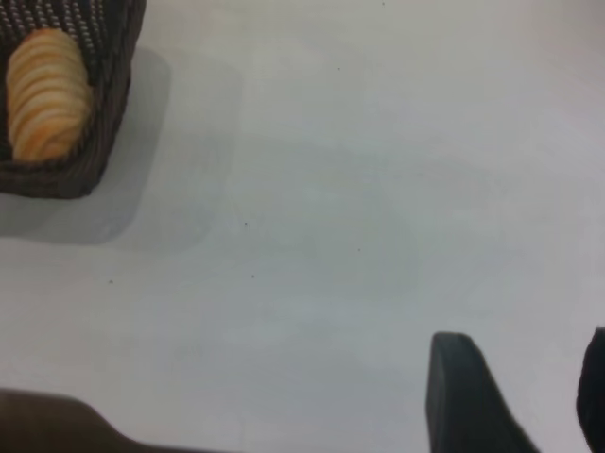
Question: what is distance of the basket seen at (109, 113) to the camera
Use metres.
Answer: 0.402

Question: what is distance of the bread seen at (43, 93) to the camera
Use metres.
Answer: 0.411

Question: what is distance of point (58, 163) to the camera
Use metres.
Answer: 0.375

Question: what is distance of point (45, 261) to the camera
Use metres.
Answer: 0.443

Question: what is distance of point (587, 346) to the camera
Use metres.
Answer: 0.442

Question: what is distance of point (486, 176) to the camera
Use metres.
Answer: 0.503

